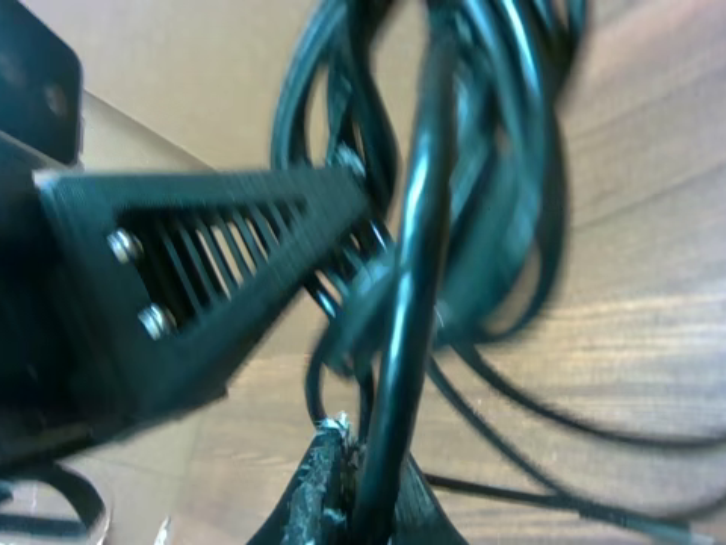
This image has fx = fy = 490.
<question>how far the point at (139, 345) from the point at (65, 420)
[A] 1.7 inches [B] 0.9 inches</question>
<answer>[B]</answer>
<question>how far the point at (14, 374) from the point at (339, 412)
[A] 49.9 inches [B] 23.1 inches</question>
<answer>[B]</answer>
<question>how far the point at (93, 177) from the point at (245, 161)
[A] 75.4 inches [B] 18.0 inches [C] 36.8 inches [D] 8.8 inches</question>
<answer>[C]</answer>
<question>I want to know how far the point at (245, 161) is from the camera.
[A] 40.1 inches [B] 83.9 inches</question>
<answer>[A]</answer>
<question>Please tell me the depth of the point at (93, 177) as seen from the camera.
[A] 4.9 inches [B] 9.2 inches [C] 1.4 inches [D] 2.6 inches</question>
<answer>[A]</answer>
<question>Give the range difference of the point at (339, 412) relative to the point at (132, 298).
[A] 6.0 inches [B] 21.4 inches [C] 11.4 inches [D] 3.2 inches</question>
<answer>[B]</answer>
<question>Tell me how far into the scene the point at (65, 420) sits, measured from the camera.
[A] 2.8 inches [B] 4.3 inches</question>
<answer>[B]</answer>
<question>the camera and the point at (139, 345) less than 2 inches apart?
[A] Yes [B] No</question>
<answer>[B]</answer>
